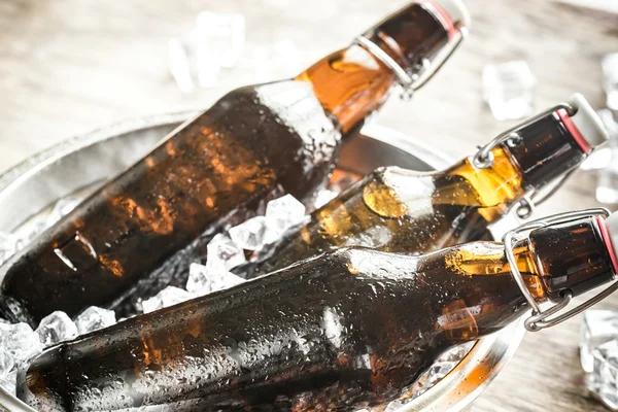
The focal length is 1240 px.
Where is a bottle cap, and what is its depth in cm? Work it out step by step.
Location: (584, 124)
Edge pixels: (570, 98), (595, 146)
Span in the image = sqrt((595 - 570)^2 + (146 - 98)^2) = 54 px
True span: about 2.6 cm
Depth = focal length * true span / span in the image = 1240 * 2.6 / 54 = 59.7 cm
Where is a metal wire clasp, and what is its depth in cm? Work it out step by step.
Location: (558, 307)
Edge pixels: (549, 327), (552, 215)
Span in the image = sqrt((552 - 549)^2 + (327 - 215)^2) = 112 px
True span: about 4.9 cm
Depth = focal length * true span / span in the image = 1240 * 4.9 / 112 = 54.2 cm
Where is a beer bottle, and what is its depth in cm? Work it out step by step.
Location: (445, 194)
Edge pixels: (244, 271), (606, 132)
Span in the image = sqrt((606 - 244)^2 + (271 - 132)^2) = 388 px
True span: about 19.3 cm
Depth = focal length * true span / span in the image = 1240 * 19.3 / 388 = 61.7 cm
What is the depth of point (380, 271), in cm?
54.4
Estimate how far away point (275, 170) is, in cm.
64.4
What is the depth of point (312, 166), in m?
0.66
